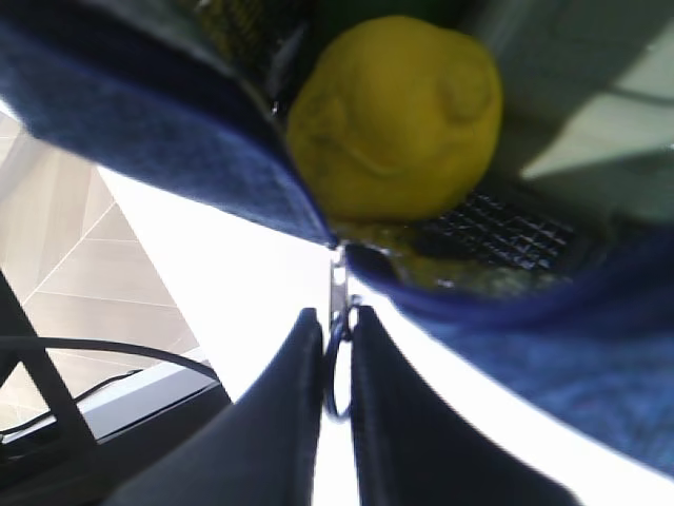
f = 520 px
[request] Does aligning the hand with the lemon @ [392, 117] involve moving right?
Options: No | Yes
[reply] Yes
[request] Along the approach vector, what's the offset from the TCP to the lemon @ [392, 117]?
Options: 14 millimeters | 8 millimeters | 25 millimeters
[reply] 25 millimeters
